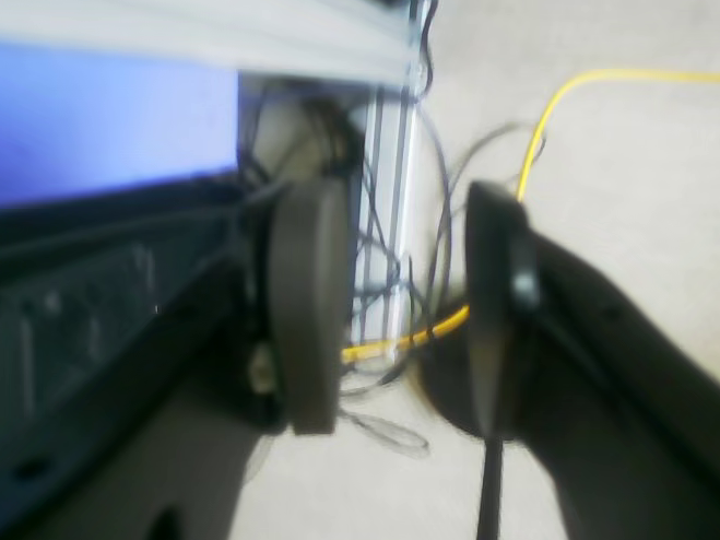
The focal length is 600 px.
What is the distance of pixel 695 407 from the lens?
0.203 ft

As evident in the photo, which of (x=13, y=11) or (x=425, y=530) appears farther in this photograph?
(x=425, y=530)

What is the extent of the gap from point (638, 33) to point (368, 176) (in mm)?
384

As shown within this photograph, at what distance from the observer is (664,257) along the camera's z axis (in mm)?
782

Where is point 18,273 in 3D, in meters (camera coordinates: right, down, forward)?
(-0.258, 0.003, 0.473)

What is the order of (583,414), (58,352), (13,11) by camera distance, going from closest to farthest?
(583,414) → (13,11) → (58,352)

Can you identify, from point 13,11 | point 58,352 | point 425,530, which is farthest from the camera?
point 425,530

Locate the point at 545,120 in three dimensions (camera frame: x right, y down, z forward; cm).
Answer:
(24.6, -19.7, 77.0)

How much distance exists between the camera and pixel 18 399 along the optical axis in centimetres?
45.2

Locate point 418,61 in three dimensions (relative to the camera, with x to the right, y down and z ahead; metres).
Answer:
(0.076, -0.264, 0.750)

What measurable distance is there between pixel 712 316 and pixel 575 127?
1.055 ft

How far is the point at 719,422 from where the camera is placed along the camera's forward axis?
0.06 m

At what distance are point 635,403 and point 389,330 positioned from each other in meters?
0.82

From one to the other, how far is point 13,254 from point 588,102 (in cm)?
65.7

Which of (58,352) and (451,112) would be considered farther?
(451,112)

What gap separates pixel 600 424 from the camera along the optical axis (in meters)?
0.07

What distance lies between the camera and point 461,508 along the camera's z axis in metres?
0.99

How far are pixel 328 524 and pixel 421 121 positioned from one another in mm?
710

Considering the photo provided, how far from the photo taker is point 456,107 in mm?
796

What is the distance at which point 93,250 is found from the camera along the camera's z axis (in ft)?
1.85

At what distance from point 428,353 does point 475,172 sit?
0.28m

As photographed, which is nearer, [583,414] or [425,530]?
[583,414]

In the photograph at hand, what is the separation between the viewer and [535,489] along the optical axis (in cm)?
93.0
